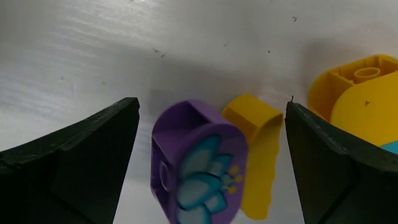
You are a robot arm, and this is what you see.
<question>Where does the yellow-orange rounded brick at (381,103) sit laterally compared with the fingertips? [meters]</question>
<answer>right 0.087 meters</answer>
